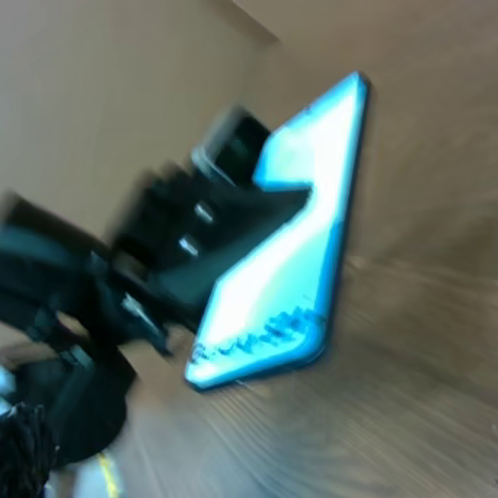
side offset the phone: Left by 0.9 cm
depth to the phone: 18.0 cm
